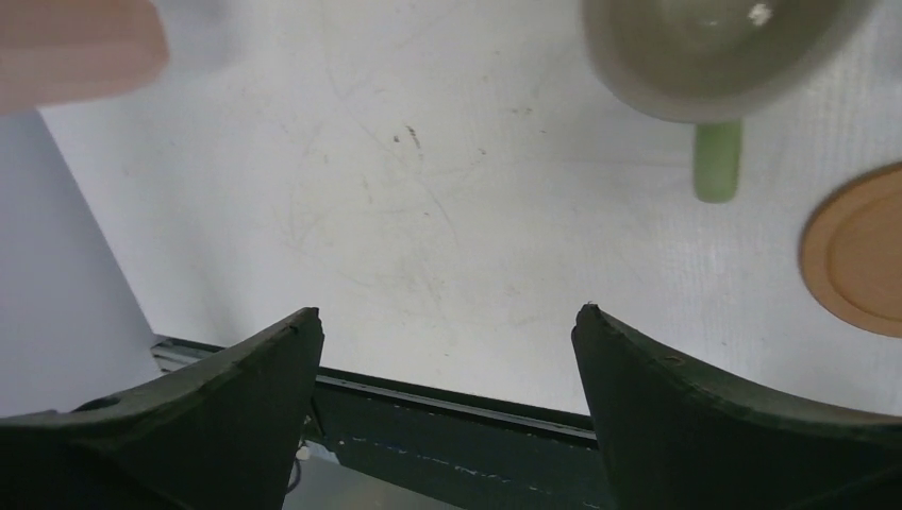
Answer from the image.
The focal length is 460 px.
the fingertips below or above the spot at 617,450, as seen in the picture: above
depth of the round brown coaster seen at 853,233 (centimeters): 22.4
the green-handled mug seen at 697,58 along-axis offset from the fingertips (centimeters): 13.6
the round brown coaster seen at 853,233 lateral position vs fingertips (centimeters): 19.9 to the right
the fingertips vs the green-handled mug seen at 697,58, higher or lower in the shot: lower
